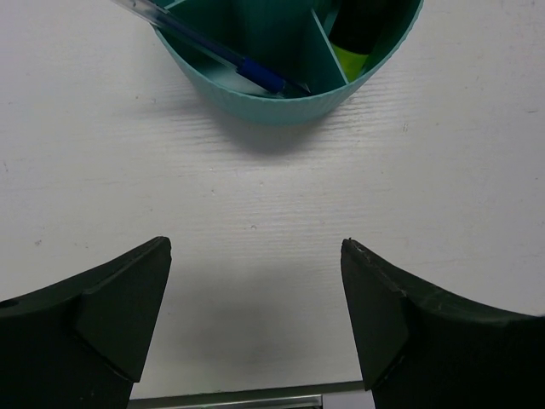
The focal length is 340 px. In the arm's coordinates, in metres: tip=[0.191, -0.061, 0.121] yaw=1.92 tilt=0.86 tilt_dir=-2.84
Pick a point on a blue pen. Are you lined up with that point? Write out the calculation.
Blue pen: at (249, 68)
Spot straight below the gripper: (252, 224)
Error right in the picture ≈ -0.002 m
Error up in the picture ≈ 0.094 m
Picture right, in the arm's axes = (cos(yaw), sin(yaw)) = (cos(1.92), sin(1.92)) = (-0.342, 0.940)
Picture up, in the arm's axes = (-sin(yaw), cos(yaw)) = (-0.940, -0.342)
Move = error right × picture right + error up × picture up = -0.002 × (-0.342, 0.940) + 0.094 × (-0.940, -0.342) = (-0.088, -0.034) m
New position = tip + move = (0.191, -0.061) + (-0.088, -0.034) = (0.103, -0.095) m
Distance to move = √((-0.088)² + (-0.034)²) = 0.094 m
Lined up (within 0.02 m)? 0.094 ≥ 0.02, so no
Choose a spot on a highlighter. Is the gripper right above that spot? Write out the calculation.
Highlighter: at (360, 20)
Spot straight below the gripper: (252, 224)
Error right in the picture ≈ 0.061 m
Error up in the picture ≈ 0.120 m
Picture right, in the arm's axes = (cos(yaw), sin(yaw)) = (cos(1.92), sin(1.92)) = (-0.342, 0.940)
Picture up, in the arm's axes = (-sin(yaw), cos(yaw)) = (-0.940, -0.342)
Move = error right × picture right + error up × picture up = 0.061 × (-0.342, 0.940) + 0.120 × (-0.940, -0.342) = (-0.134, 0.016) m
New position = tip + move = (0.191, -0.061) + (-0.134, 0.016) = (0.057, -0.045) m
Distance to move = √((-0.134)² + 0.016²) = 0.135 m
Lined up (within 0.02 m)? 0.135 ≥ 0.02, so no
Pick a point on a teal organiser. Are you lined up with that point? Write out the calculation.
Teal organiser: at (283, 33)
Spot straight below the gripper: (252, 224)
Error right in the picture ≈ 0.017 m
Error up in the picture ≈ 0.111 m
Picture right, in the arm's axes = (cos(yaw), sin(yaw)) = (cos(1.92), sin(1.92)) = (-0.342, 0.940)
Picture up, in the arm's axes = (-sin(yaw), cos(yaw)) = (-0.940, -0.342)
Move = error right × picture right + error up × picture up = 0.017 × (-0.342, 0.940) + 0.111 × (-0.940, -0.342) = (-0.110, -0.022) m
New position = tip + move = (0.191, -0.061) + (-0.110, -0.022) = (0.081, -0.083) m
Distance to move = √((-0.110)² + (-0.022)²) = 0.112 m
Lined up (within 0.02 m)? 0.112 ≥ 0.02, so no
